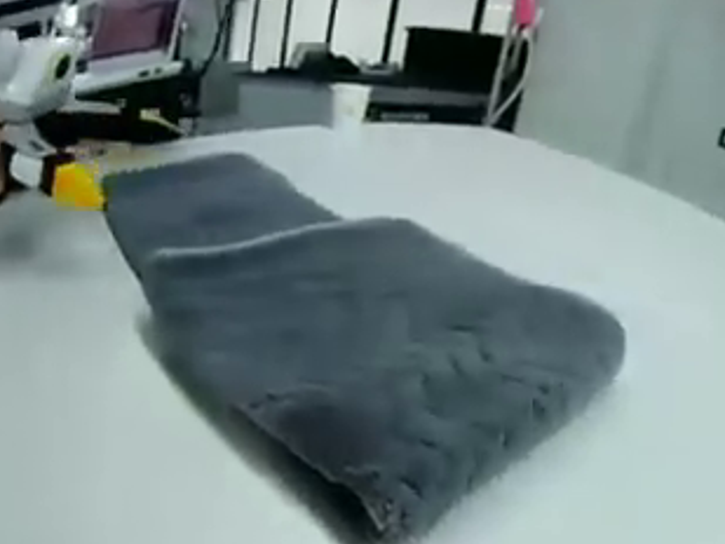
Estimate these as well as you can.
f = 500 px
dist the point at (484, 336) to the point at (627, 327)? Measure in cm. about 15.3 centimeters
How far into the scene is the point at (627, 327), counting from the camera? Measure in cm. about 30.7 centimeters
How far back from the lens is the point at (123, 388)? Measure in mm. about 218 millimeters
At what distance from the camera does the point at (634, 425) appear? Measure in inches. about 8.4 inches
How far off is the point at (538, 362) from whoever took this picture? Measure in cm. about 20.1 centimeters
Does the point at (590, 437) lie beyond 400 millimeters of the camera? no
